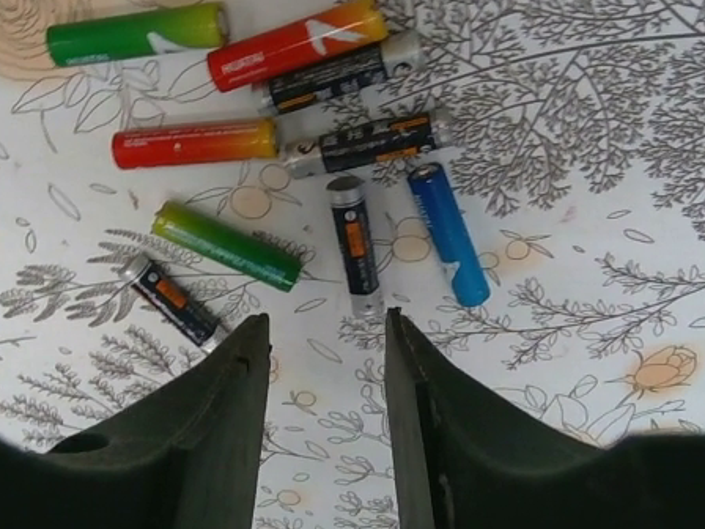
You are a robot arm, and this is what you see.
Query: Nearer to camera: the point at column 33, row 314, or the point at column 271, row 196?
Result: the point at column 271, row 196
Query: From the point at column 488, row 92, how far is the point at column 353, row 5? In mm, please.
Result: approx. 41 mm
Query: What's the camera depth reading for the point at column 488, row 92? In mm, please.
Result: approx. 154 mm
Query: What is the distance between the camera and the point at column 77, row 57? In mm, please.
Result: approx. 144 mm
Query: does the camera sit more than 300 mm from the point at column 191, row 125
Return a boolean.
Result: false
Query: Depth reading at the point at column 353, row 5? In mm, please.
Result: approx. 137 mm
